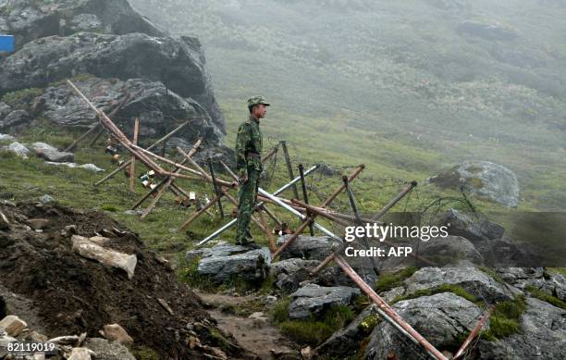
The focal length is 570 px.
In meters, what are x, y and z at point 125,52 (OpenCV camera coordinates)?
(-8.56, -6.93, 31.19)

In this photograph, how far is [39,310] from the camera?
677cm

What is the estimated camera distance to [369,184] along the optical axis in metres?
33.6

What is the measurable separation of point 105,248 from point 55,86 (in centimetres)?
2285

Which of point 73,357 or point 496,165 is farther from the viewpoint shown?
point 496,165

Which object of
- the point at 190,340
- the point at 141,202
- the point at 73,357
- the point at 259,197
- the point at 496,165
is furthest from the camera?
the point at 496,165

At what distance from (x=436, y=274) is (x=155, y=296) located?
4.44 metres

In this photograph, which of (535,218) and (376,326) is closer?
(376,326)

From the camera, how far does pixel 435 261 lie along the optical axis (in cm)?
966

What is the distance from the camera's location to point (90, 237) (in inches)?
380

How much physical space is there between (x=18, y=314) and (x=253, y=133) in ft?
23.3

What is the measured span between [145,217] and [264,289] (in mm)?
7803

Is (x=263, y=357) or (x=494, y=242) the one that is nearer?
(x=263, y=357)

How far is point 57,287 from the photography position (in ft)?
23.9

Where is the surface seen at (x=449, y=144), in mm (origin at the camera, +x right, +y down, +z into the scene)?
(15623, -3307, 54094)

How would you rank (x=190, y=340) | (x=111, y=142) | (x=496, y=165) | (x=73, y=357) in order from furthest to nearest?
1. (x=496, y=165)
2. (x=111, y=142)
3. (x=190, y=340)
4. (x=73, y=357)

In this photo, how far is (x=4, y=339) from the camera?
18.8 feet

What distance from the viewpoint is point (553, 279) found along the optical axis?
974cm

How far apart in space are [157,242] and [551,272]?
9711mm

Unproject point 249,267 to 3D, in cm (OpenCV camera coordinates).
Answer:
(-70, 183, 1196)

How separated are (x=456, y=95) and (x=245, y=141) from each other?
6902 centimetres

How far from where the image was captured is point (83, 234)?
9.70 meters

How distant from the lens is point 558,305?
8594 millimetres
